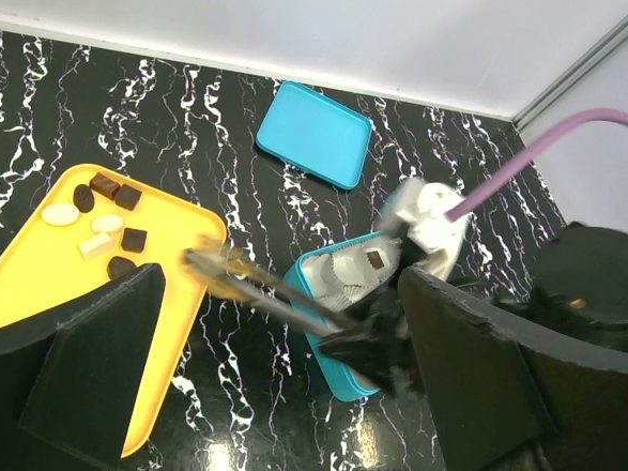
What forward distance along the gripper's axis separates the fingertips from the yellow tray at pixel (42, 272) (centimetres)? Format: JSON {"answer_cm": 17.7}
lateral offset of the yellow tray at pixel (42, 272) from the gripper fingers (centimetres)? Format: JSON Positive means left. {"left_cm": 27.4}
